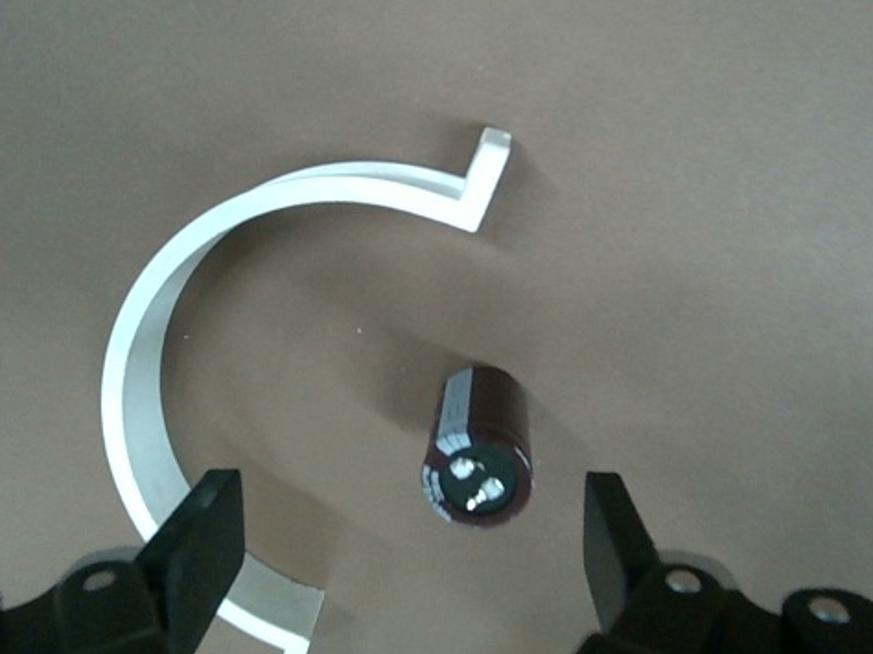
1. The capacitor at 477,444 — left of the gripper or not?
no
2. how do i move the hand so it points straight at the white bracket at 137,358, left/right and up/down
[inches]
left 3 inches and up 1 inch
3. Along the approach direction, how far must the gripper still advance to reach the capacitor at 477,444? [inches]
1 inch
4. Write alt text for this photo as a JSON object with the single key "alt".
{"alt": "A curved white bracket and a dark cylindrical capacitor on a brown surface, with black gripper fingers at the bottom edge"}
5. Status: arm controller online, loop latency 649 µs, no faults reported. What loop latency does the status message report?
The reported loop latency is 649 µs.
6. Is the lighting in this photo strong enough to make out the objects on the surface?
Yes, the light is good enough to see the objects clearly, and they cast soft shadows.
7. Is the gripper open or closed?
It is open.
